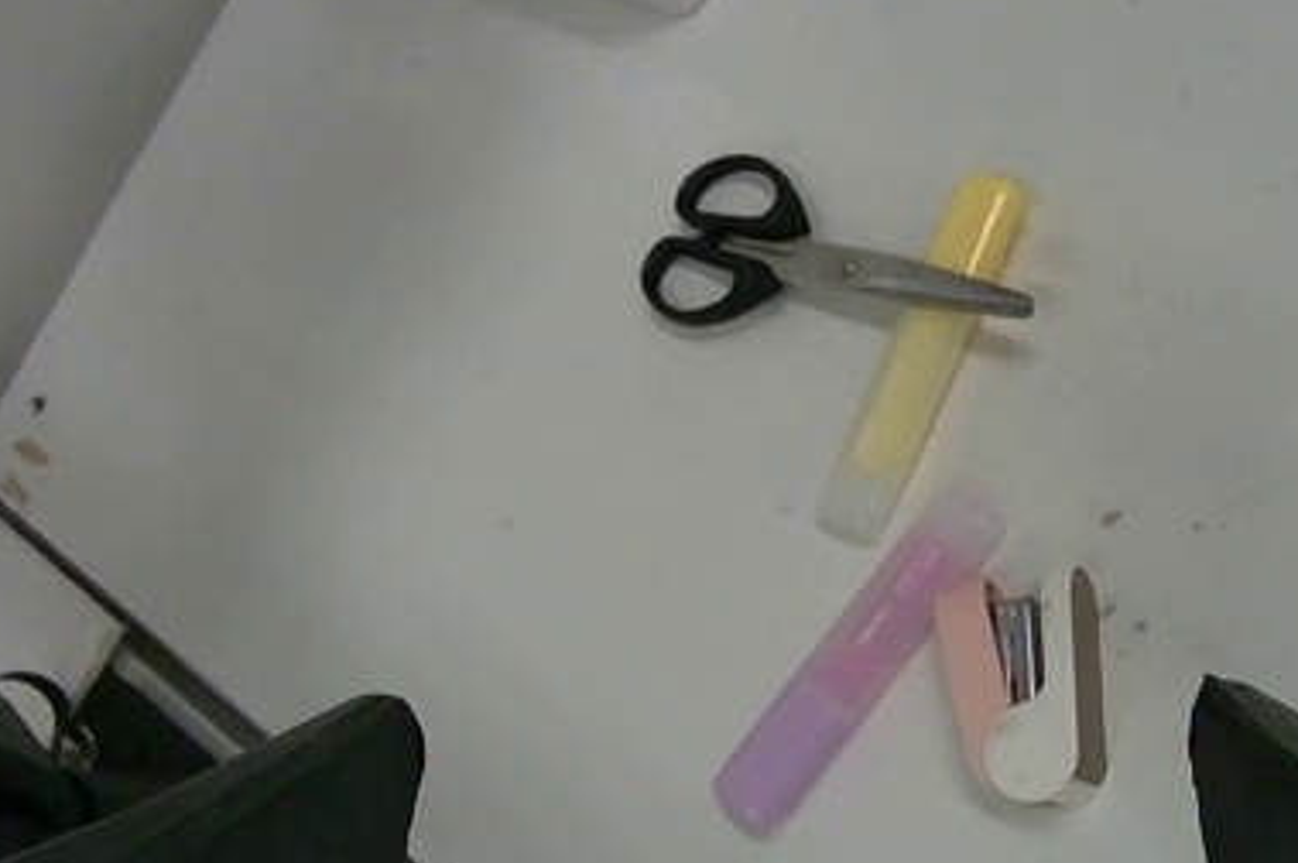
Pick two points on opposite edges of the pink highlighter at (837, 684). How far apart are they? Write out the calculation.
Actual size ≈ 12.2 cm
Endpoints: (734, 817), (987, 493)
Size in the image = √((987 − 734)² + (817 − 493)²) = 411 px
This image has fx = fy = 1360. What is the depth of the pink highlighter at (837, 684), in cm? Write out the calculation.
Depth = focal length × actual size / size in the image = 1360 × 12.2 / 411 = 40.4 cm
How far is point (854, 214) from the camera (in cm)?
45.5
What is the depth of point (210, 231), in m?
0.610
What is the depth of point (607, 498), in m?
0.467
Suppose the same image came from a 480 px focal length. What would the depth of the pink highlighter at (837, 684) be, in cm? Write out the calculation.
Depth = focal length × actual size / size in the image = 480 × 12.2 / 411 = 14.2 cm
